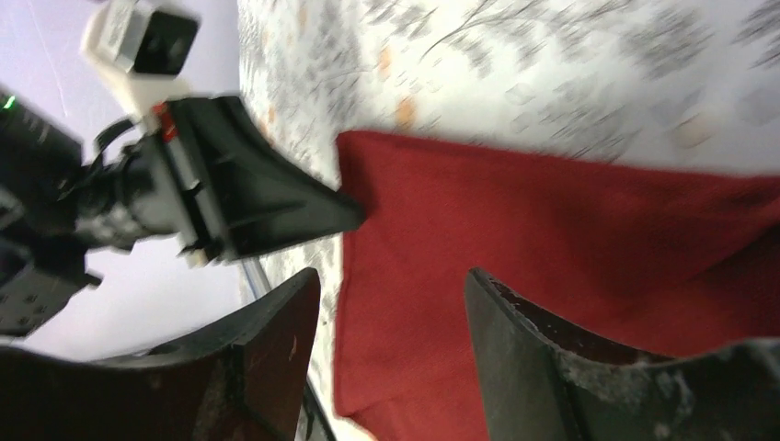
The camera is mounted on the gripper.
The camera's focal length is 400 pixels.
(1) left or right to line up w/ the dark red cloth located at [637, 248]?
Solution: Right.
